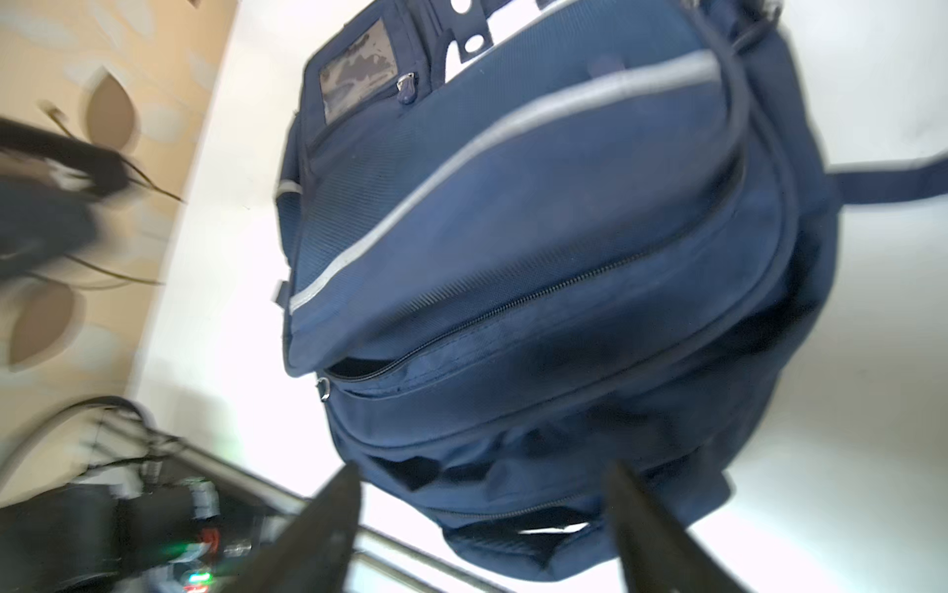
How far does the strap @ x=874, y=186 sit from the gripper fingertips (centimeters)? Say it as you would aloud. -> twenty-six centimetres
